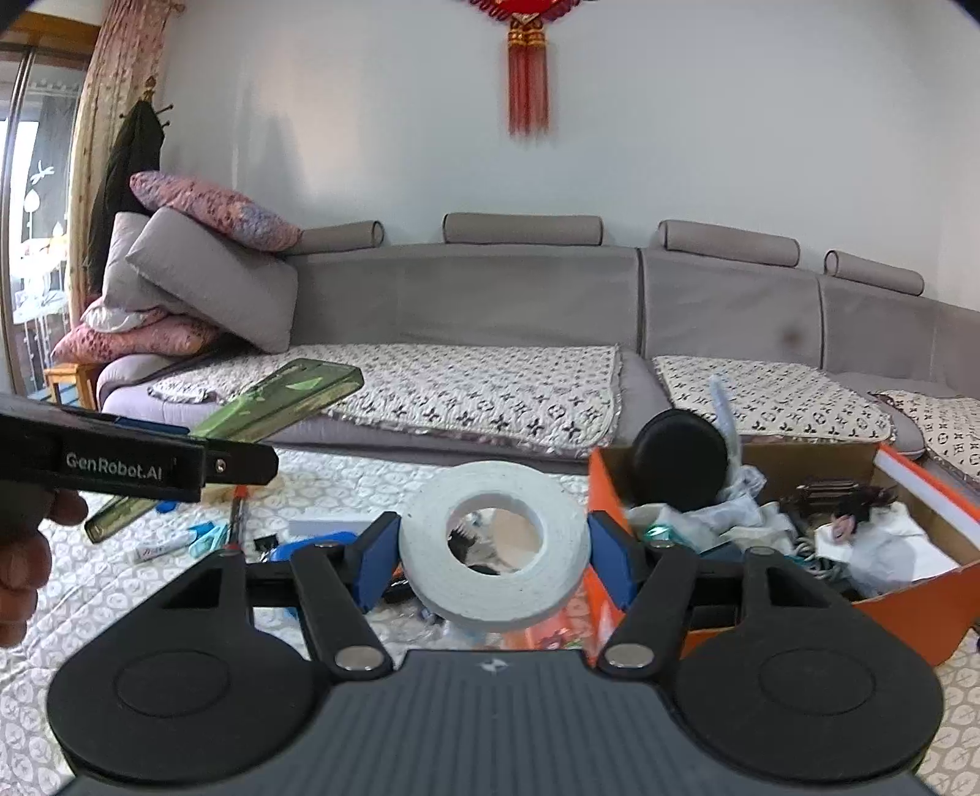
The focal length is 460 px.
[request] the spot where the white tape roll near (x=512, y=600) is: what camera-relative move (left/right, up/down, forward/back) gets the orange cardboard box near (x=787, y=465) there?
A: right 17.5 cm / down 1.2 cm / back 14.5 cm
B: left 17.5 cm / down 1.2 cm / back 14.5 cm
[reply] B
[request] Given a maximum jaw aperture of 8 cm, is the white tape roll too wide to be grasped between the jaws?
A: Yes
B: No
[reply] B
